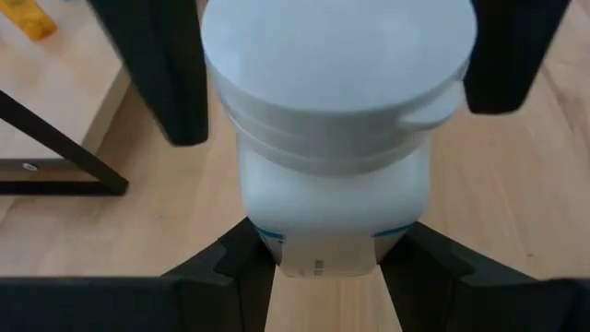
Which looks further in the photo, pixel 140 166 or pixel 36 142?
pixel 140 166

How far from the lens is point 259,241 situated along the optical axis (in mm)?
79

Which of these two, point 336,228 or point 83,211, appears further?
point 83,211

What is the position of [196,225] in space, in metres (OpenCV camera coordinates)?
(-0.062, 0.034, 0.183)

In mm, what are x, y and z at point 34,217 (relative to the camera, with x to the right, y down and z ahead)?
(-181, 33, 204)

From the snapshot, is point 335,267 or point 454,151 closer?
point 335,267

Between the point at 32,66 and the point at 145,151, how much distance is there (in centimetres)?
10.3

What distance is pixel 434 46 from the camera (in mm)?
42

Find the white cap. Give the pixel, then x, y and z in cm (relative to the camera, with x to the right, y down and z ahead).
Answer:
[336,55], at (0.6, -1.6, 4.3)

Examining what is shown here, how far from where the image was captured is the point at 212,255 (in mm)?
69

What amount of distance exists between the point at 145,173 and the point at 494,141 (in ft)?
0.76

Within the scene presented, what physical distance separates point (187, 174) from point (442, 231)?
0.16 metres

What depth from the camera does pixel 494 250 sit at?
151 mm

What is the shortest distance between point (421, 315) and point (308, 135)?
0.06 m

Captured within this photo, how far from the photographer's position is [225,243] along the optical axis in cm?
7.5

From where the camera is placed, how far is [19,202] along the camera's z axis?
21.2 cm

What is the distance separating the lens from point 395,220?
60 mm

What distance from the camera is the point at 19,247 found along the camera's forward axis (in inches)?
7.59
